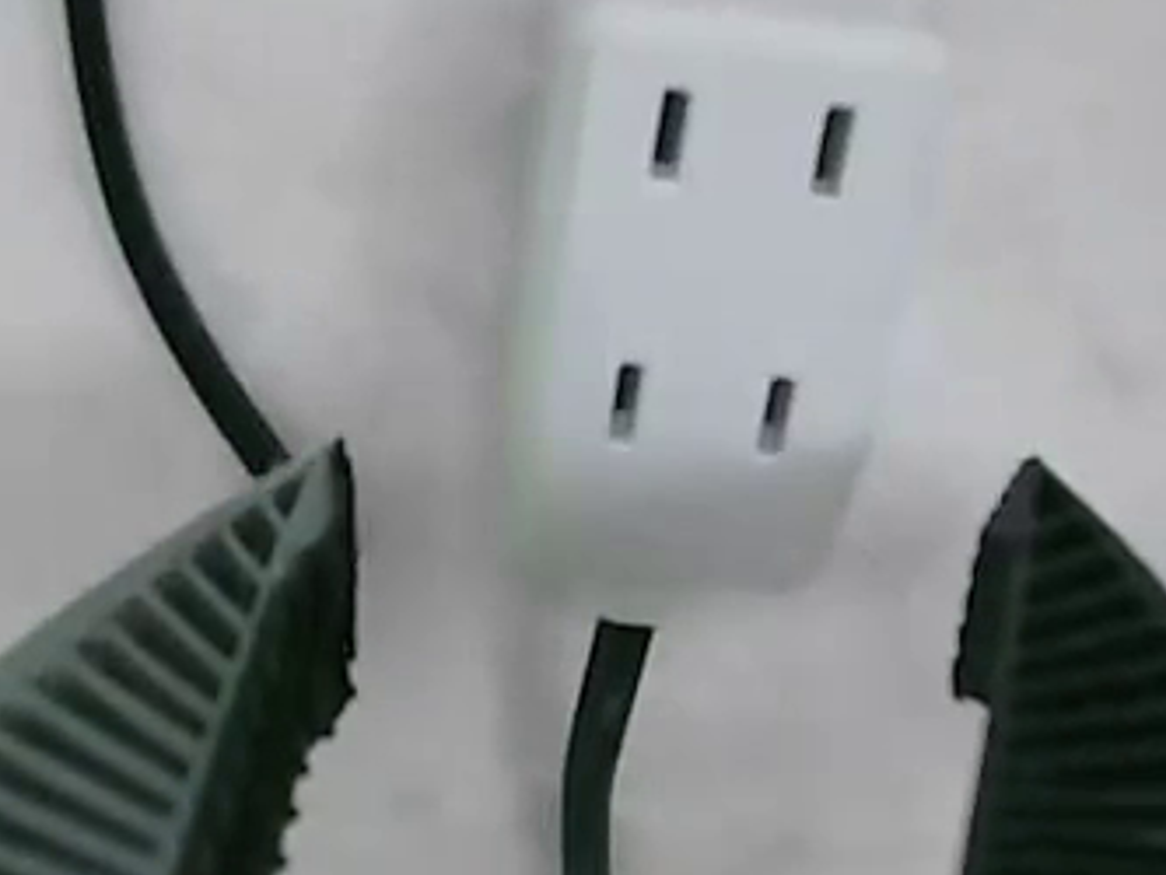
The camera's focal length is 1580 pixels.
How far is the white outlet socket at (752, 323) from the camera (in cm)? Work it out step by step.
True size ≈ 3.5 cm
Opposite edges: (515, 295), (894, 341)
Apparent size = √((894 − 515)² + (341 − 295)²) = 382 px
Distance = focal length × true size ÷ apparent size = 1580 × 3.5 ÷ 382 = 14.5 cm
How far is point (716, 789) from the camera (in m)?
0.17
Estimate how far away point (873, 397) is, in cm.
14.7
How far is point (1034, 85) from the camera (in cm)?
14.1
